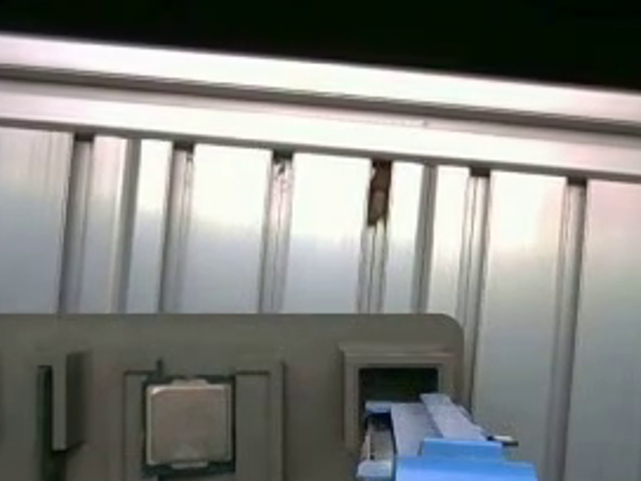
What's the range from the camera to the processor chip at (x=187, y=423)? -> 35.7 cm
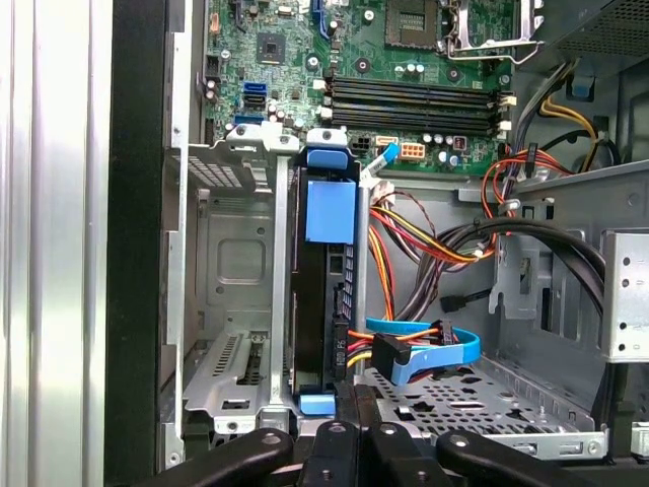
What's the range from the camera to the disk at (x=322, y=294)? -> 18.0 cm
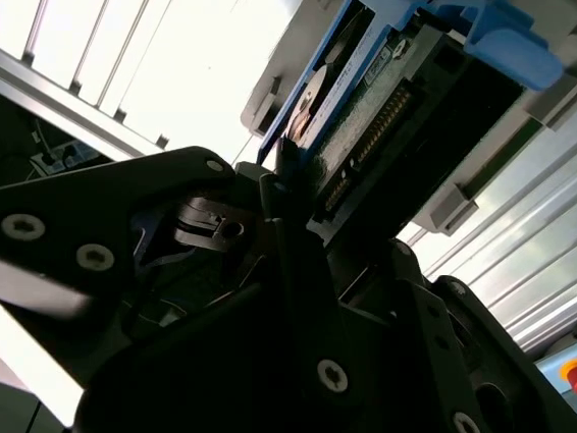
What's the range from the camera to the disk at (x=386, y=118)? -> 11.5 cm
